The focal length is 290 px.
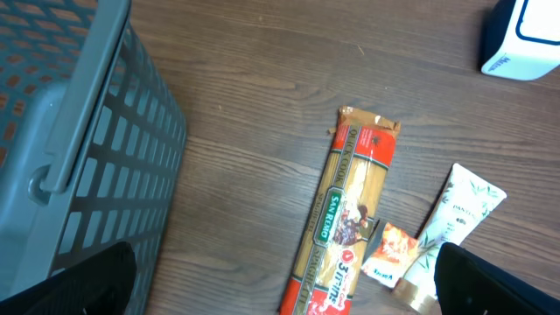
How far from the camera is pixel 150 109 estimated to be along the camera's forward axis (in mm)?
270

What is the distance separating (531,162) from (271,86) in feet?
1.349

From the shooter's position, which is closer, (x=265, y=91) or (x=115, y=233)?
(x=115, y=233)

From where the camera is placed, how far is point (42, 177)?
1.251ft

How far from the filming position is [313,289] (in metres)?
0.360

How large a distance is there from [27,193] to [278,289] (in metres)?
0.366

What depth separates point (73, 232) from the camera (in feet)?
0.618

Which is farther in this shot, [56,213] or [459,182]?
[459,182]

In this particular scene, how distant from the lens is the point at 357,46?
454mm

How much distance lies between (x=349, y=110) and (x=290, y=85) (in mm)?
99

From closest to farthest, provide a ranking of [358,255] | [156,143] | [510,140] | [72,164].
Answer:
[72,164] < [156,143] < [358,255] < [510,140]

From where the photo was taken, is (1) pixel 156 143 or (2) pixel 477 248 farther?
(2) pixel 477 248

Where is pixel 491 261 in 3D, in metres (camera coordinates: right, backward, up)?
(0.299, -0.400, -0.146)

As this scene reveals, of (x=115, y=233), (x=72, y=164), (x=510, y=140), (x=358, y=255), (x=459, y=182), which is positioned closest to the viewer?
(x=72, y=164)

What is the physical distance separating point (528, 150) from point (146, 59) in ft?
1.747

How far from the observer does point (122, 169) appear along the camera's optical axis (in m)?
0.238

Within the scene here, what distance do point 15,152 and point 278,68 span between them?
0.386 meters

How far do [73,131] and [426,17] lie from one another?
20.47 inches

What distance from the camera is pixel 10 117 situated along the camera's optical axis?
14.50 inches

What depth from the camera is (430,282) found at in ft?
1.144

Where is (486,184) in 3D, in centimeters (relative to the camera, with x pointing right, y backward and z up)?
(29.2, -39.9, -3.6)

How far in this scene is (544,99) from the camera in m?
0.442

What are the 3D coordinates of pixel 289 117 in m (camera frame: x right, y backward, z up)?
(0.012, -0.433, 0.062)
